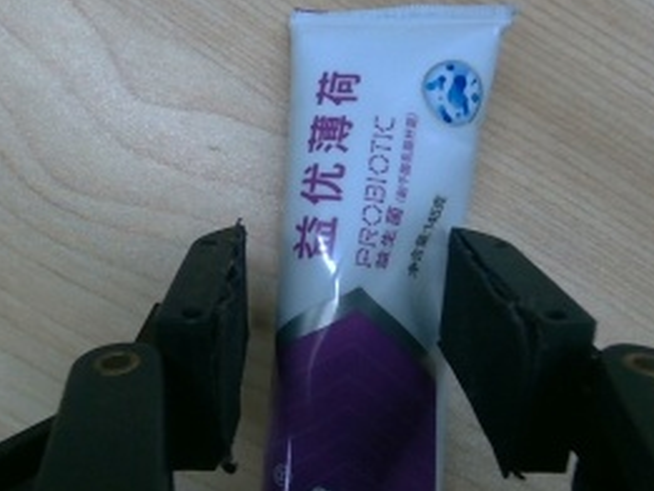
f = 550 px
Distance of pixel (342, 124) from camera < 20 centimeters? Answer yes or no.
yes

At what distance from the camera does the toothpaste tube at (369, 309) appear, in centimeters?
9.9 centimeters

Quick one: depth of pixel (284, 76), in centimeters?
12.2 centimeters

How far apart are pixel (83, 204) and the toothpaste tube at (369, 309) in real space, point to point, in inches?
2.6 inches

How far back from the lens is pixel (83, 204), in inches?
4.5 inches

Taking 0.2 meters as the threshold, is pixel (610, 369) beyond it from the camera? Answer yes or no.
no

